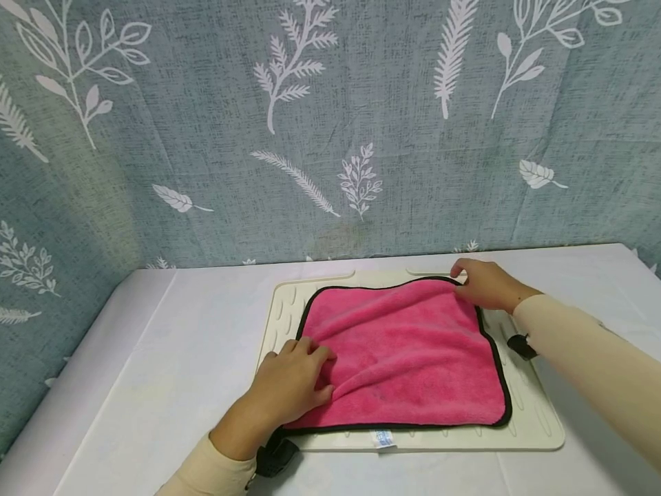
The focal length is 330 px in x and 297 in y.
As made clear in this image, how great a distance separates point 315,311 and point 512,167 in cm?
42.7

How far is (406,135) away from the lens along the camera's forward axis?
518 millimetres

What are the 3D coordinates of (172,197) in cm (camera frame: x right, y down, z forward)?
(-27.7, -9.9, 59.7)

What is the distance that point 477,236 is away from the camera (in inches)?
24.84

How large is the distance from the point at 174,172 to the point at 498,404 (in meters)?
0.612

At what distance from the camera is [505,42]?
1.426 feet

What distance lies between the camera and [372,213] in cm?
60.9

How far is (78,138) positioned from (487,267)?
0.653m

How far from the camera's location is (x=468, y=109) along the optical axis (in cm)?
49.1

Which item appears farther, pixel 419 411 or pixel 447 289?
pixel 447 289

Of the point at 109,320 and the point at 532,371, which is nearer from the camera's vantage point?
the point at 532,371

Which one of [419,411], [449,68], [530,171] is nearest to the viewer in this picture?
[419,411]

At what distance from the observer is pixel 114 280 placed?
0.678m

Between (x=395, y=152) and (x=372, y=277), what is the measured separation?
250 mm

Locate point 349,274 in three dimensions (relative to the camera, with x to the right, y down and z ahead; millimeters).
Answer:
(37, 56, 635)

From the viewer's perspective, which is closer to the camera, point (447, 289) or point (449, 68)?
point (449, 68)

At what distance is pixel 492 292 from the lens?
1.420ft

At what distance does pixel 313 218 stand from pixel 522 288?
36.3 cm

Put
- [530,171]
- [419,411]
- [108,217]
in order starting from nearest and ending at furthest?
[419,411] → [530,171] → [108,217]

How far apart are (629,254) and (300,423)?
25.64 inches

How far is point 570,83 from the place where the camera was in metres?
0.468

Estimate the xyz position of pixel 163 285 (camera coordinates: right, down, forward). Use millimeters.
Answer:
(-334, 83, 677)

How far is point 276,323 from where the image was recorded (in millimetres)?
568
